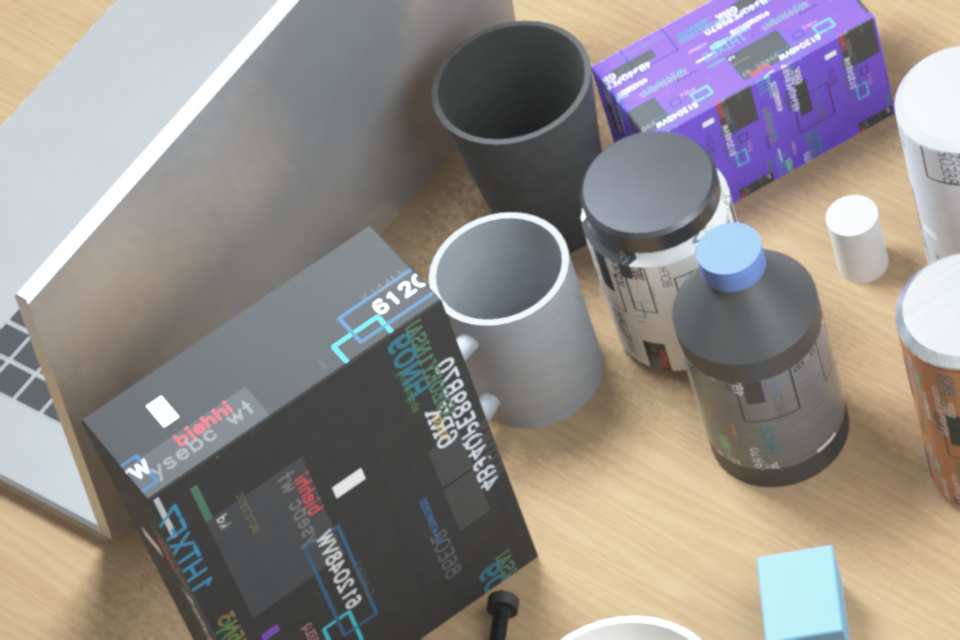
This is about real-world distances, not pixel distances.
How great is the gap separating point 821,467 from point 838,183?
17.8 cm

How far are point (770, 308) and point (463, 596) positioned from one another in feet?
0.680

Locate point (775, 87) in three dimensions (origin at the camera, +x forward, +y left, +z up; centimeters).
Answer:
(191.6, -14.6, 11.5)

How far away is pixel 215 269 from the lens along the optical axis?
1.864 m

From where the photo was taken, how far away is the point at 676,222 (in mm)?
1819

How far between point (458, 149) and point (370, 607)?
0.247m

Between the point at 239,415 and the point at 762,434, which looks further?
the point at 762,434

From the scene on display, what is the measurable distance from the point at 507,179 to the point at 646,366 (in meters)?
0.115

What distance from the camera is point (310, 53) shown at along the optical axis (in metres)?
1.842

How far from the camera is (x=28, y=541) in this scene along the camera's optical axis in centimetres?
192.9

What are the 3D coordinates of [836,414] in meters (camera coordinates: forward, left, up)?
(1.833, -0.168, -0.045)

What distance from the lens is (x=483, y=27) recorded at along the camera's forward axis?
198.6cm

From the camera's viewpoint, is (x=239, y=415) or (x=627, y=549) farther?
(x=627, y=549)

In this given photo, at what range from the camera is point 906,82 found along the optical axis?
5.974ft

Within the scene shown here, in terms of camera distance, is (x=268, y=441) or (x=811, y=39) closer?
(x=268, y=441)

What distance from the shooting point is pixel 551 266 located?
1896mm

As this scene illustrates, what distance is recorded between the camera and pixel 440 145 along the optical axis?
200.8 cm
